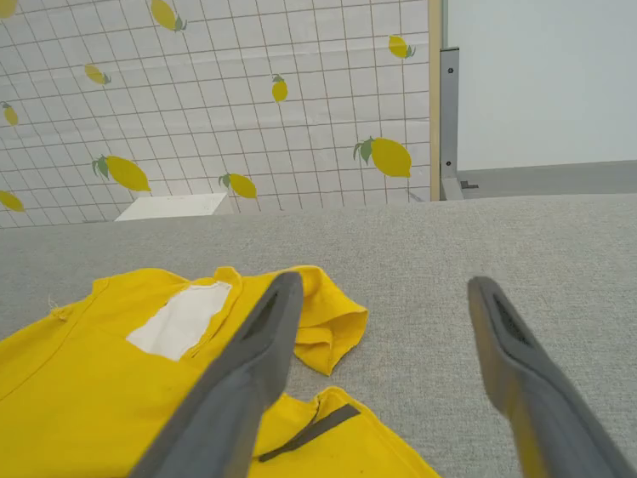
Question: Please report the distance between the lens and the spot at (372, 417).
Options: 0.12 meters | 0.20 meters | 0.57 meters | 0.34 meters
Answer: 0.20 meters

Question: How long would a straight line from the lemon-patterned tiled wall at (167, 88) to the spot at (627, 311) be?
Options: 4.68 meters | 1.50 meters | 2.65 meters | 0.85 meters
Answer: 0.85 meters

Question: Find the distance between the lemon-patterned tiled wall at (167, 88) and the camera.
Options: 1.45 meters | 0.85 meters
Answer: 0.85 meters

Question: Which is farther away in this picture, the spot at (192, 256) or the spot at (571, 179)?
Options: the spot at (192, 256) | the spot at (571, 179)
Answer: the spot at (571, 179)

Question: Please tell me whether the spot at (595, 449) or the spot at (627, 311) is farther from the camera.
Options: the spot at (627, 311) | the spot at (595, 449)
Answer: the spot at (627, 311)

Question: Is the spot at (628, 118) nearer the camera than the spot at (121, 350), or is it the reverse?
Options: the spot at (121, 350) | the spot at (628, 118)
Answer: the spot at (121, 350)

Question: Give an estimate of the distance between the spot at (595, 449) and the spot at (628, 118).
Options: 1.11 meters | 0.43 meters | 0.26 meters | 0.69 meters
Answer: 1.11 meters

